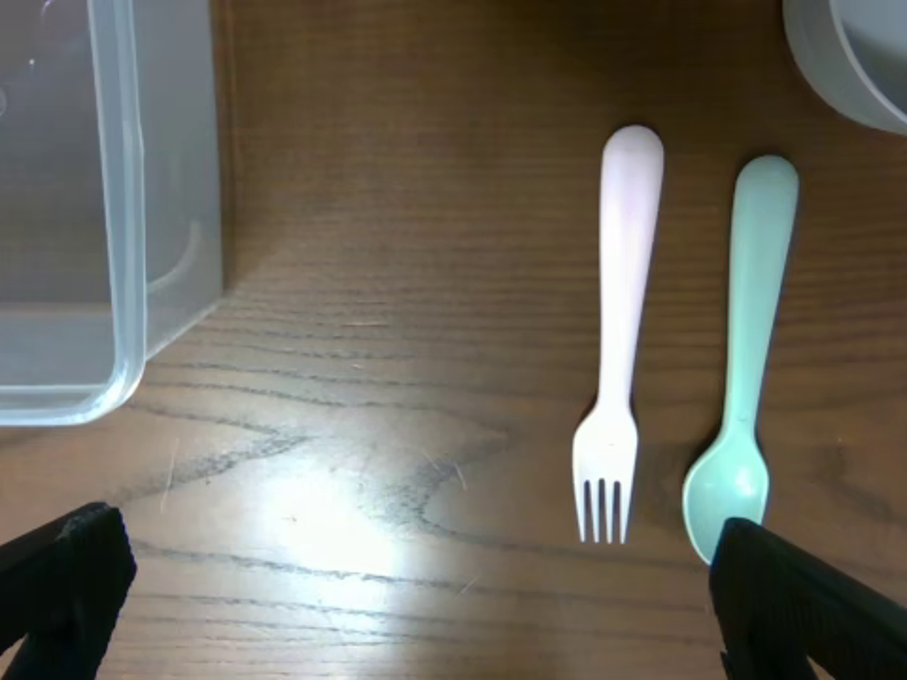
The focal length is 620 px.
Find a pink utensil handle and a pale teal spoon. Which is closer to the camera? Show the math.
Pink utensil handle: pixel (633, 153), depth ~ 22.0 cm
Pale teal spoon: pixel (726, 490), depth ~ 24.5 cm
Depths: 22.0 < 24.5
Answer: pink utensil handle
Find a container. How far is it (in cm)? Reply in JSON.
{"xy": [16, 172], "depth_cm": 23.5}
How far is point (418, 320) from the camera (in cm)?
24.2
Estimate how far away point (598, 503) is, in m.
0.26
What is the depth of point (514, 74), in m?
0.22
